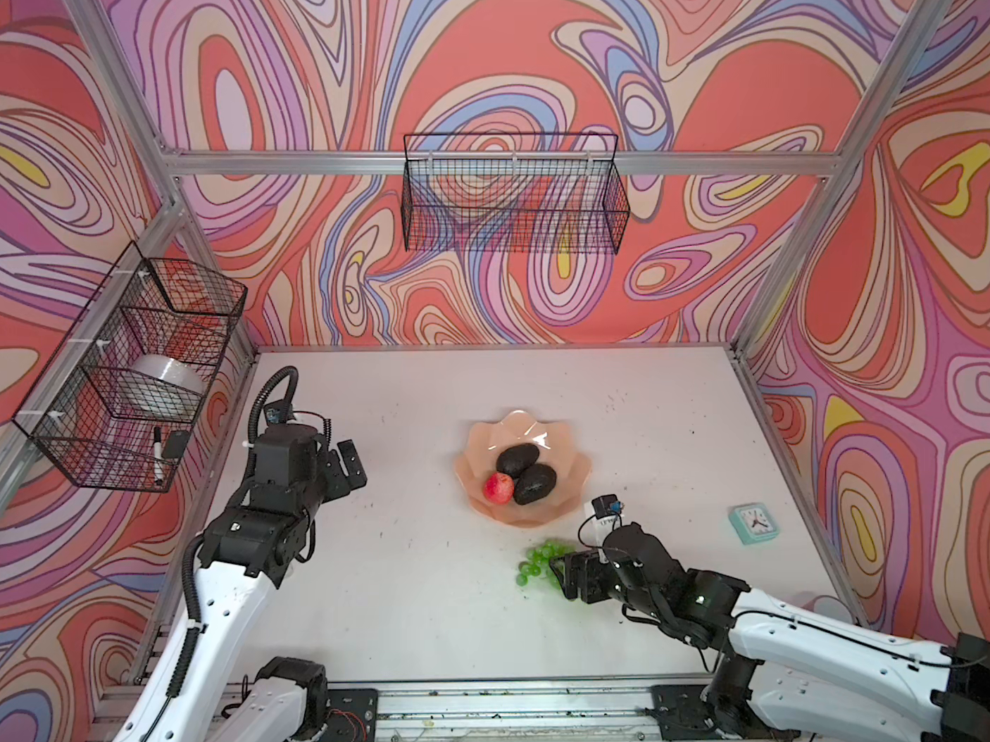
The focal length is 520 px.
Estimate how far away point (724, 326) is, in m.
1.260
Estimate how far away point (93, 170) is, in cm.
76.6
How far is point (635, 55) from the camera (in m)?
0.826
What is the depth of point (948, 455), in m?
0.729
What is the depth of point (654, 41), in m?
0.813
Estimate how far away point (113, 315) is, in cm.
74.6
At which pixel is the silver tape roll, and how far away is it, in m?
(172, 369), 0.749 m
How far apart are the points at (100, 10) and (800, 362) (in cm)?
134.9
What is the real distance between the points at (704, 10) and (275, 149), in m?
0.727
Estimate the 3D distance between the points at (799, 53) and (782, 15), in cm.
7.0
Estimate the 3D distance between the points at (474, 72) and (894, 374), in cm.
83.0
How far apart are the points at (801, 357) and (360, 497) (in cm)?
93.6
